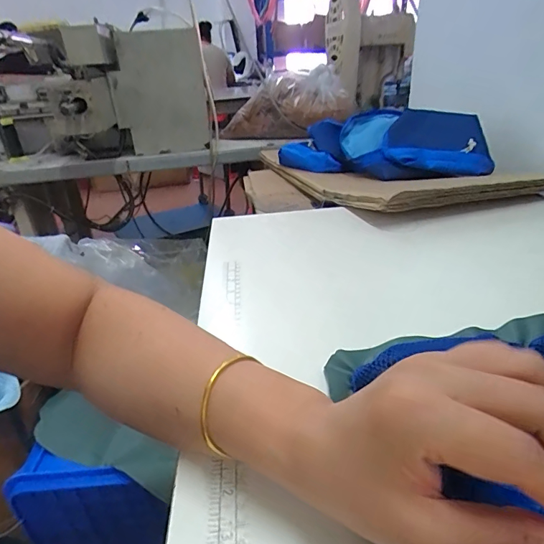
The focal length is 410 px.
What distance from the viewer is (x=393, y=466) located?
0.163 meters

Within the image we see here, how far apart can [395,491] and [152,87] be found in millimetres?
1191

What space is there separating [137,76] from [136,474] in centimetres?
98.8

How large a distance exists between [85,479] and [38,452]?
100 mm

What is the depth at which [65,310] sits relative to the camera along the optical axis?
0.895ft

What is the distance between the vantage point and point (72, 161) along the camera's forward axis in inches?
46.60

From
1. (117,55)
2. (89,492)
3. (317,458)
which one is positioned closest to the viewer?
(317,458)

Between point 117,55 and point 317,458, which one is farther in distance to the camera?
point 117,55

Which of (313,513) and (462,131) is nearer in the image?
(313,513)

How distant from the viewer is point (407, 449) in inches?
6.21

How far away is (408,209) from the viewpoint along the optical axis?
59.3 cm

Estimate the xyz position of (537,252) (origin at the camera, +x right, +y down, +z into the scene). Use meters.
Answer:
(0.381, -0.027, 0.590)

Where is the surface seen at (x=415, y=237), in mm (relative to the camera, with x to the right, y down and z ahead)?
(216, -51, 616)

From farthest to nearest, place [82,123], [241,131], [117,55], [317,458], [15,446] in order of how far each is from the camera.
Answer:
[241,131] > [117,55] > [82,123] > [15,446] > [317,458]

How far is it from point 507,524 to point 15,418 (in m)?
0.712

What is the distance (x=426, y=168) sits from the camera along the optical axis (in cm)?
80.5

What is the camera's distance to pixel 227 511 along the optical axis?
234 mm

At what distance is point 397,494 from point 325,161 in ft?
2.640

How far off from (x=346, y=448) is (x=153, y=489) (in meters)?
0.465

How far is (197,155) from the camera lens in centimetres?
120.9

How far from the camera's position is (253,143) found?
1.242 metres

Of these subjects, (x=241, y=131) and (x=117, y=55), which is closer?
(x=117, y=55)

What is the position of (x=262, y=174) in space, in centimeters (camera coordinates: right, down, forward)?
(-2.5, -25.4, 107.3)
